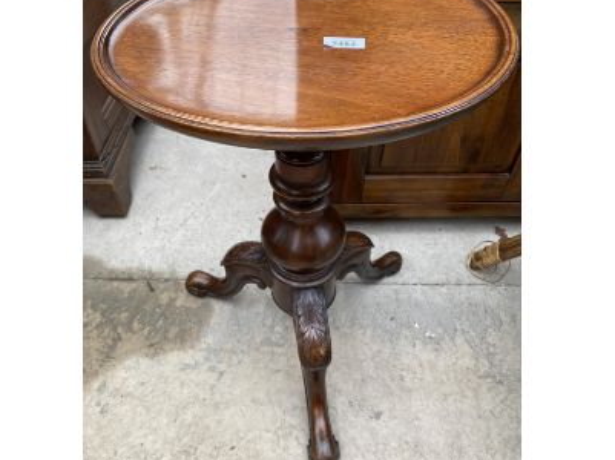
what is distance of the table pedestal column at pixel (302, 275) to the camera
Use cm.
108.7 cm.
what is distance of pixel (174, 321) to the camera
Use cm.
124.3 cm.
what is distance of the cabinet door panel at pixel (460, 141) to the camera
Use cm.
123.9 cm.
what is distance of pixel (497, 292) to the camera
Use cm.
129.1 cm.
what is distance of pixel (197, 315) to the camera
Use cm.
125.2 cm.
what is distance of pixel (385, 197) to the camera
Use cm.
134.0 cm.
